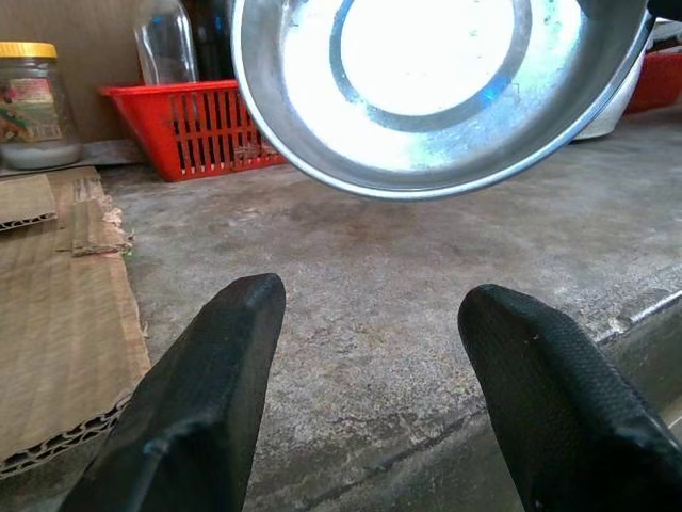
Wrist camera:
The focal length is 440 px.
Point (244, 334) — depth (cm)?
About 7.4 centimetres.
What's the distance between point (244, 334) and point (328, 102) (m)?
Around 0.168 metres.
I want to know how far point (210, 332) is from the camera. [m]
I'd estimate 0.073 metres.
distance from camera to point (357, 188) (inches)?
I'd estimate 7.6 inches.
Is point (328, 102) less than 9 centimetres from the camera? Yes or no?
No.
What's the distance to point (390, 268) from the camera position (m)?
0.209 metres, roughly.
